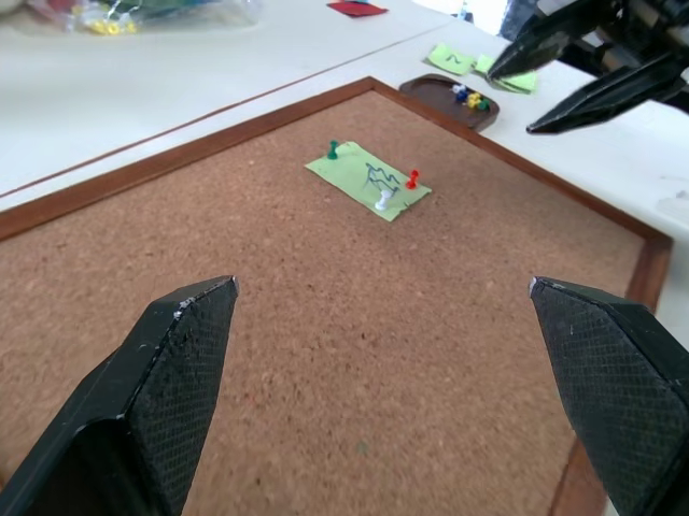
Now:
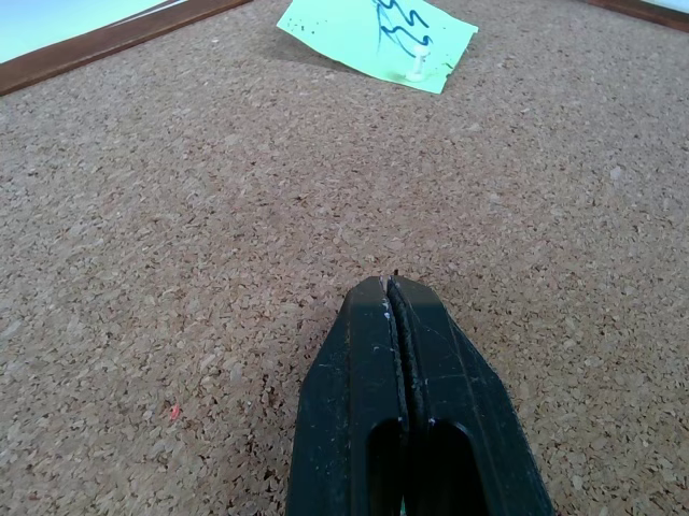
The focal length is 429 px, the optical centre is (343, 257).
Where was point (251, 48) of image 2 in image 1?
[276, 172]
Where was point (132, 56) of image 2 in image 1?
[198, 169]
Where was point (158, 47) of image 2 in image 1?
[214, 164]
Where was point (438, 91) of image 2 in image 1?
[393, 218]
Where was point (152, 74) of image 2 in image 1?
[212, 186]
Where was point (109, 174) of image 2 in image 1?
[195, 259]
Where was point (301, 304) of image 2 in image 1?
[311, 349]
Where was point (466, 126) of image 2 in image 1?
[409, 245]
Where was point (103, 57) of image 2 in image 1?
[178, 168]
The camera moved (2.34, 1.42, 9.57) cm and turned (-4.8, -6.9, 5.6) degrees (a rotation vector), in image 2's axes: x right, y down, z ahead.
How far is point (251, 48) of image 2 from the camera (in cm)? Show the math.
Same point in image 1: (276, 172)
Lens distortion: small
Without the rotation = (276, 172) rotated by (4.8, 6.9, -5.6) degrees = (318, 140)
Disparity in y = 140 - 48 = 92 px
Pixels from centre = 140 - 257 = -117 px
Depth = (focal length * move down - pixels from centre * move ahead) / disparity = (429 * 1.42 - (-117) * 9.57) / 92 = (609.18 - (-1119.69)) / 92 = 1728.87 / 92 = 18.8 cm
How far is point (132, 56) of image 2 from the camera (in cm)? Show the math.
Same point in image 1: (198, 169)
Lens distortion: small
Without the rotation = (198, 169) rotated by (4.8, 6.9, -5.6) degrees = (242, 147)
Disparity in x = 242 - 132 = 110 px
Pixels from centre = 242 - 343 = -101 px
Depth = (focal length * move right - pixels from centre * move ahead) / disparity = (429 * 2.34 - (-101) * 9.57) / 110 = (1003.86 - (-966.57)) / 110 = 1970.43 / 110 = 17.9 cm
